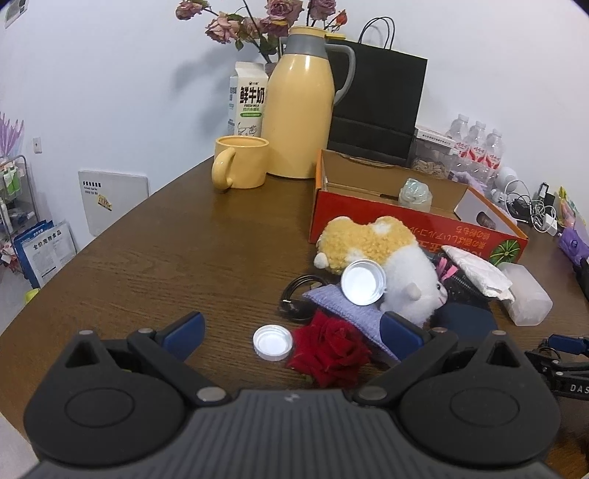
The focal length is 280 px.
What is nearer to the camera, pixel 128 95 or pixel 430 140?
pixel 430 140

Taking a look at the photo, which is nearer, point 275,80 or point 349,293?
point 349,293

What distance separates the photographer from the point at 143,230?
0.317 meters

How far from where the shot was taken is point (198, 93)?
28.00 inches

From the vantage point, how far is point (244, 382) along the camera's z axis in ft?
0.573

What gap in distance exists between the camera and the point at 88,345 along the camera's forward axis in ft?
0.237

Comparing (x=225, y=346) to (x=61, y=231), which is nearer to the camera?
(x=225, y=346)

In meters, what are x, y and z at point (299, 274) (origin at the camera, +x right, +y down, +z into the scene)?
(0.006, 0.029, 0.285)

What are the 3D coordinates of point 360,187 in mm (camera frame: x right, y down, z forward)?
(132, -114, 519)

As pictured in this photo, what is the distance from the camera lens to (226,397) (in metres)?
0.057

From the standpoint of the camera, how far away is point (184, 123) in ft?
2.517

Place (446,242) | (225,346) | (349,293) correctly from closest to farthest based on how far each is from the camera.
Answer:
(225,346)
(349,293)
(446,242)

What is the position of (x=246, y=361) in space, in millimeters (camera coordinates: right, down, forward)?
(-35, 86, 190)

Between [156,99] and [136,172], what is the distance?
0.948 ft

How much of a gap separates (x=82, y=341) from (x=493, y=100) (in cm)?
94.6

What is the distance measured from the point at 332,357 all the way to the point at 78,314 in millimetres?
224

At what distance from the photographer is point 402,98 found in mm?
542

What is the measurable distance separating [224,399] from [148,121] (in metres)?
0.975

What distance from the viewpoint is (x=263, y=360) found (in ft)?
0.635

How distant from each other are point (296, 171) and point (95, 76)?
92.5 centimetres

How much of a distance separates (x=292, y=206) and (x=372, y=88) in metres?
0.384

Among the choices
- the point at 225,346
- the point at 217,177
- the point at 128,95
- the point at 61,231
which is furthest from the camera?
the point at 61,231

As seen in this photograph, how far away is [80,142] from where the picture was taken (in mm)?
842
